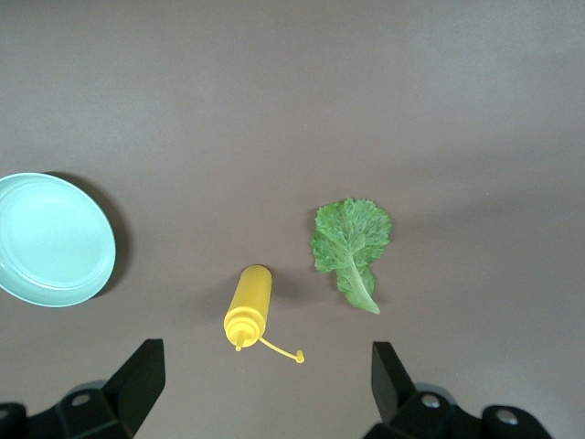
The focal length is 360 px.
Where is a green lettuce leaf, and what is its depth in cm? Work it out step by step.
Pixel: (350, 238)
Edges: (342, 291), (356, 199)
Apparent size = sqrt((356 - 342)^2 + (291 - 199)^2) = 93 px
Actual size: about 13.6 cm
Depth = focal length * actual size / apparent size = 360 * 13.6 / 93 = 52.6 cm
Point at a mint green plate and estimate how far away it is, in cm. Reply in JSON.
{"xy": [58, 244], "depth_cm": 51.2}
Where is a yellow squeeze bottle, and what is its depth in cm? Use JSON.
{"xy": [244, 322], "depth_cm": 38.7}
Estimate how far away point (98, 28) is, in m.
0.444
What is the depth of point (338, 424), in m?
0.608
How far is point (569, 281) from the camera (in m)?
0.537
